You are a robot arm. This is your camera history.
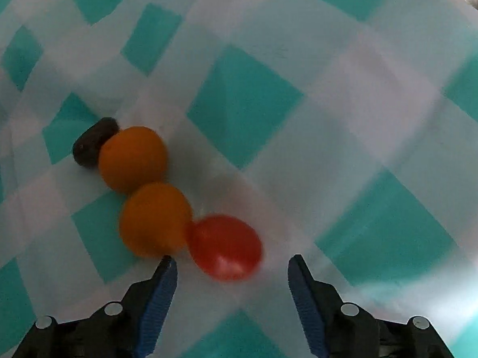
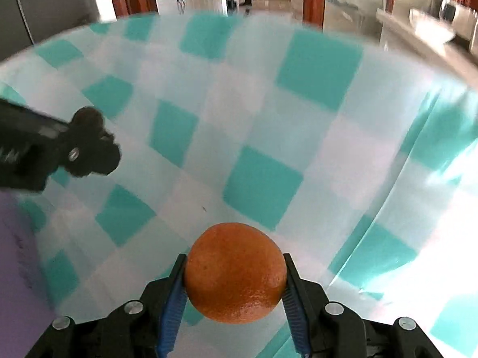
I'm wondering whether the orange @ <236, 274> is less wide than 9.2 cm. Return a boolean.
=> true
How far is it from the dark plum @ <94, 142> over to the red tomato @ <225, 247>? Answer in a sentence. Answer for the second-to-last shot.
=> It comes to 10.5 cm.
